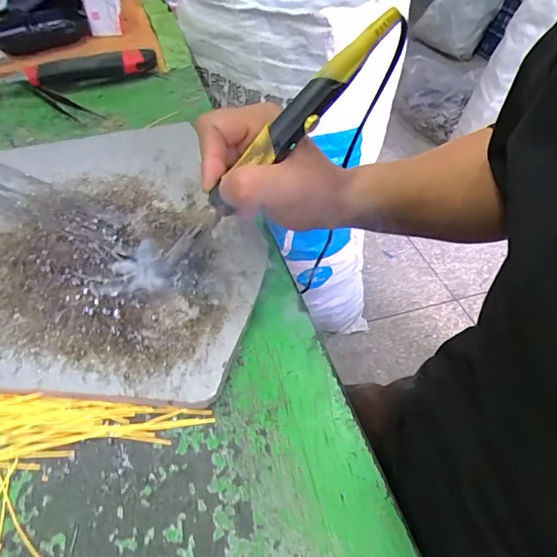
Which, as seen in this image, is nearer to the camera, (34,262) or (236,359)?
(236,359)

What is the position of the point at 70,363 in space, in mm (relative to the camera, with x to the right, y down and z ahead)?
(-116, 47, 238)

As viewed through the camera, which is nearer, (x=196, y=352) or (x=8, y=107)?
(x=196, y=352)

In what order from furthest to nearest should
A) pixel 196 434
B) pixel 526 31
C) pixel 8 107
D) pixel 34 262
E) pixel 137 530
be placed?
pixel 526 31
pixel 8 107
pixel 34 262
pixel 196 434
pixel 137 530

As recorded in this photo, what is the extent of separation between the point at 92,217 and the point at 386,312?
990mm

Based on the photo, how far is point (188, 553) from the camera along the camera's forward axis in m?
0.192

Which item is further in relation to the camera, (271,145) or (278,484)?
(271,145)

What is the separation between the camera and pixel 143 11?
639mm

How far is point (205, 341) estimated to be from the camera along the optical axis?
252 millimetres

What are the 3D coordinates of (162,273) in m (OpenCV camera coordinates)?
(-0.073, -0.003, 0.268)

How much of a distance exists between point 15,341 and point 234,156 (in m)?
0.168

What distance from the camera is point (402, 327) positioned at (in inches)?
45.27

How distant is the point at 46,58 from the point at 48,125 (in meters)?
0.140

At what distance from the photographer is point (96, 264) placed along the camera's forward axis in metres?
0.284

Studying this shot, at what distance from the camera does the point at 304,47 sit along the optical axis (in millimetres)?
509

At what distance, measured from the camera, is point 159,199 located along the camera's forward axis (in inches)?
13.24

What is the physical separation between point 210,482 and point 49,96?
1.402 ft

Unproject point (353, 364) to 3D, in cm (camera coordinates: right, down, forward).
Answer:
(18.6, 21.2, 105.4)

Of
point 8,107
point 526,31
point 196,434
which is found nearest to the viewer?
point 196,434

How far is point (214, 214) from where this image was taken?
0.847ft

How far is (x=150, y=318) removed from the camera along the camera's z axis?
26.0 centimetres

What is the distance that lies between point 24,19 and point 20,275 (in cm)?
43.7
